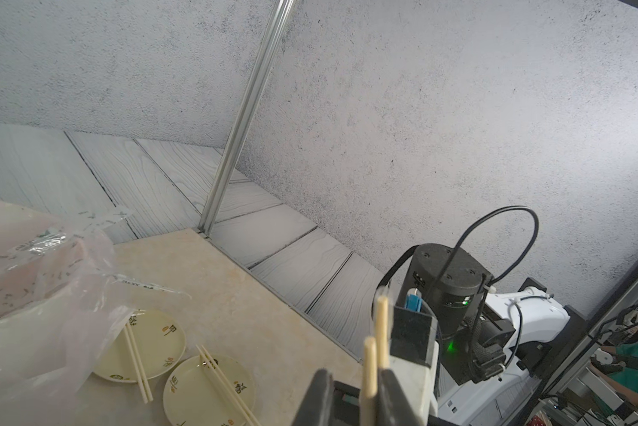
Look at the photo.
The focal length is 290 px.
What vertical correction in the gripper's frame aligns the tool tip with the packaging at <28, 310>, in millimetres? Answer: 90 mm down
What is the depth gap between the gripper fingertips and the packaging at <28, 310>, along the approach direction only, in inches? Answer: about 4.8 in
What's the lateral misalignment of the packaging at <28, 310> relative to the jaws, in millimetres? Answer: 271 mm left
